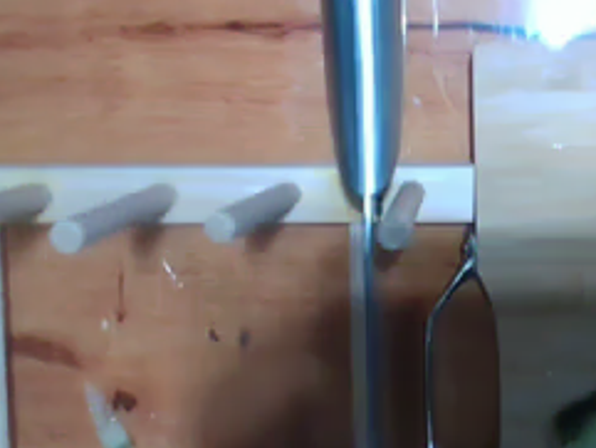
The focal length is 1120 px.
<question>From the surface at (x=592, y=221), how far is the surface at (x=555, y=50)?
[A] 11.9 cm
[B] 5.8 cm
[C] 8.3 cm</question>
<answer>[B]</answer>
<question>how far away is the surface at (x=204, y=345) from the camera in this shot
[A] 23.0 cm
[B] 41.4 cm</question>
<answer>[B]</answer>
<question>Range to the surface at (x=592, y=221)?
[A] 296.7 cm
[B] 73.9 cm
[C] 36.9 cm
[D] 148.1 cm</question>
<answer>[C]</answer>
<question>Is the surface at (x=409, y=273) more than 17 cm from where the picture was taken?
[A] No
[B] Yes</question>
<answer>[B]</answer>
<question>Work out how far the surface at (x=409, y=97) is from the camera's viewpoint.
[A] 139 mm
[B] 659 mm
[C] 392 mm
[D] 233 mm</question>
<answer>[C]</answer>
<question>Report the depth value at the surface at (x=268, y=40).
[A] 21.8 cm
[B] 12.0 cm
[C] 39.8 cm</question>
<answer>[C]</answer>
